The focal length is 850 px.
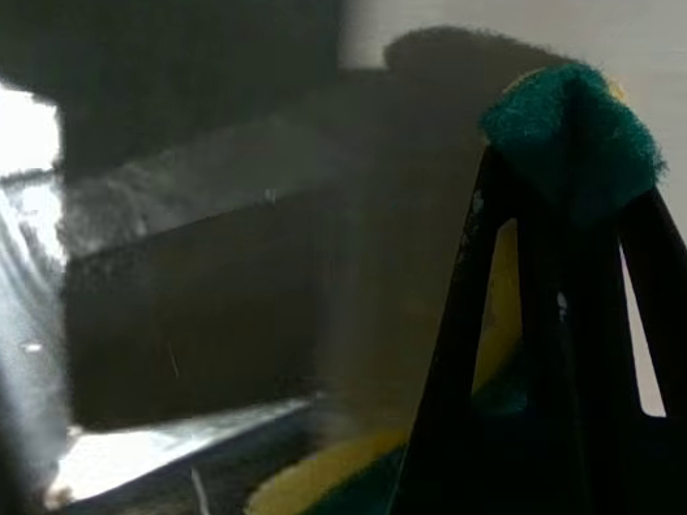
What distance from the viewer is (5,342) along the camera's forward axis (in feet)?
1.194

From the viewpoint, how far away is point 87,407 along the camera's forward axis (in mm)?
382

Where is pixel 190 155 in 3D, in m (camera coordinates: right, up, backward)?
(-0.064, 0.044, -0.377)

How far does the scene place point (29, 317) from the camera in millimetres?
365

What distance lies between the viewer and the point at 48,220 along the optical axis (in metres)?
0.360

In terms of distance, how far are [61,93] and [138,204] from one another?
5.4cm

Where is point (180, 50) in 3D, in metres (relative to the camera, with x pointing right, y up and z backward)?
(-0.067, 0.087, -0.364)

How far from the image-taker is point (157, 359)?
1.280 feet

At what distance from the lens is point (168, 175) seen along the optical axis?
0.375 metres

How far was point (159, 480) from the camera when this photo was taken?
0.397 meters

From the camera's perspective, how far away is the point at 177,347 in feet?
1.290

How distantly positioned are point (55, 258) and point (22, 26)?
0.091 m

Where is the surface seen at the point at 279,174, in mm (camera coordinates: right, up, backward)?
(-28, 39, -395)

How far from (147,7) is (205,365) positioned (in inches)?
6.17

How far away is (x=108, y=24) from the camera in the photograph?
1.147 feet
